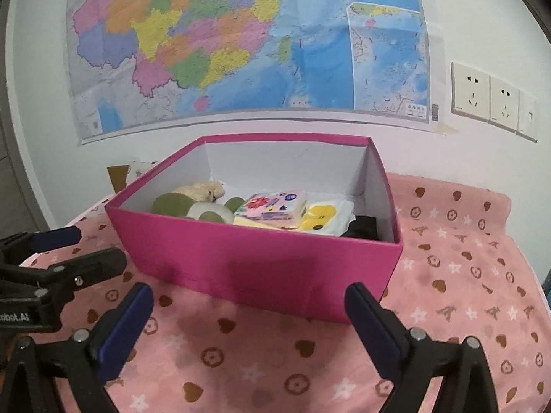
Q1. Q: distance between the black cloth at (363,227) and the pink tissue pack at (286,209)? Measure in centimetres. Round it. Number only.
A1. 8

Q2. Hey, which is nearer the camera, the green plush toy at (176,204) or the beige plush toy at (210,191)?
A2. green plush toy

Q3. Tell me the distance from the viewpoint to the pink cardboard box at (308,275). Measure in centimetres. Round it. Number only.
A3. 17

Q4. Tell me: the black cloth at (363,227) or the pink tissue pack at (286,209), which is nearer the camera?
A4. black cloth

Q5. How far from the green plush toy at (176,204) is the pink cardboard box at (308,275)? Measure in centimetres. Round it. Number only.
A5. 18

